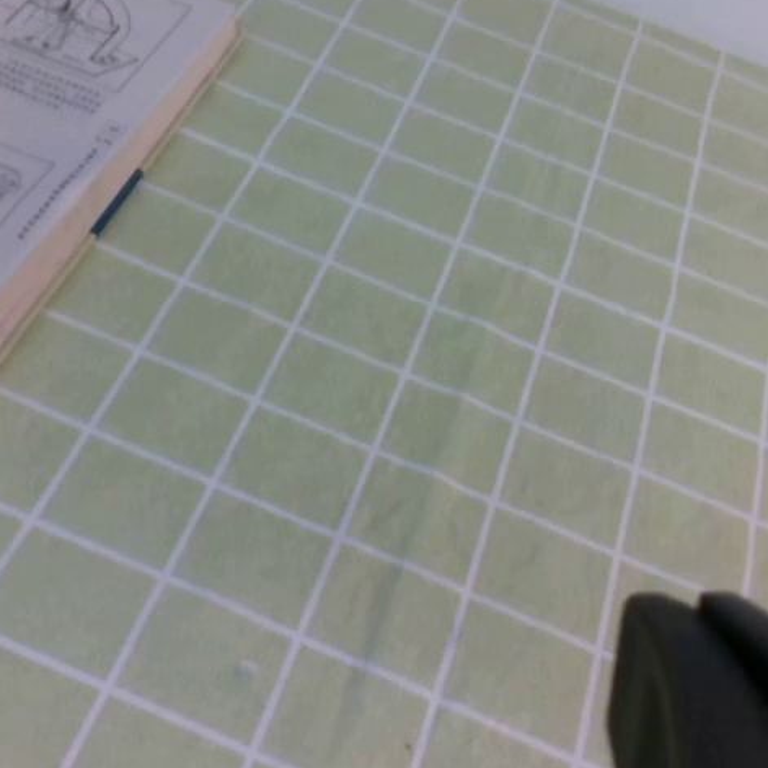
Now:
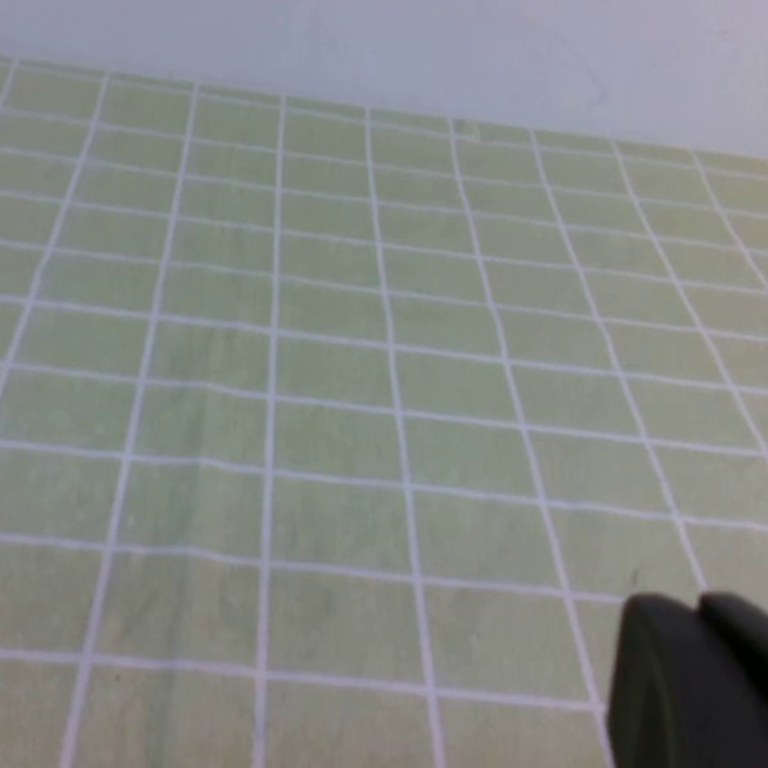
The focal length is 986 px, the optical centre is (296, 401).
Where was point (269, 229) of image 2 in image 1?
[587, 172]
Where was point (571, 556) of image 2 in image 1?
[761, 577]
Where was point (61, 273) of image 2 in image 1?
[388, 178]
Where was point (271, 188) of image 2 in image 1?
[601, 125]
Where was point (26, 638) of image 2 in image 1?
[299, 506]
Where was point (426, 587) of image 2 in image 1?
[622, 565]
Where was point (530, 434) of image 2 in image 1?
[766, 452]
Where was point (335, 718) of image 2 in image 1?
[515, 647]
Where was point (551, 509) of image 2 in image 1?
[759, 529]
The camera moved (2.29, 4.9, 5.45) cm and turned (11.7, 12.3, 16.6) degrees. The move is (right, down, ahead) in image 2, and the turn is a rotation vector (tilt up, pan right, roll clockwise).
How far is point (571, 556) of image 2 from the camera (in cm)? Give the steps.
Same point in image 1: (761, 577)
Lens distortion: small
With the camera's turn undone = (761, 577) rotated by (-11.7, -12.3, -16.6) degrees = (596, 661)
Shift in y = 661 - 556 = 105 px
Pixels from centre = 661 - 401 = 260 px
Depth = (focal length · move down - pixels from centre · move ahead) / shift = (986 · 4.9 - 260 · 5.45) / 105 = (4831.4 - 1417) / 105 = 3414.4 / 105 = 32.5 cm
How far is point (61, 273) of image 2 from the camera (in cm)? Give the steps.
Same point in image 1: (388, 178)
Lens distortion: small
With the camera's turn undone = (388, 178) rotated by (-11.7, -12.3, -16.6) degrees = (140, 394)
Shift in y = 394 - 273 = 121 px
Pixels from centre = 394 - 401 = -7 px
Depth = (focal length · move down - pixels from centre · move ahead) / shift = (986 · 4.9 - (-7) · 5.45) / 121 = (4831.4 - (-38.15)) / 121 = 4869.55 / 121 = 40.2 cm
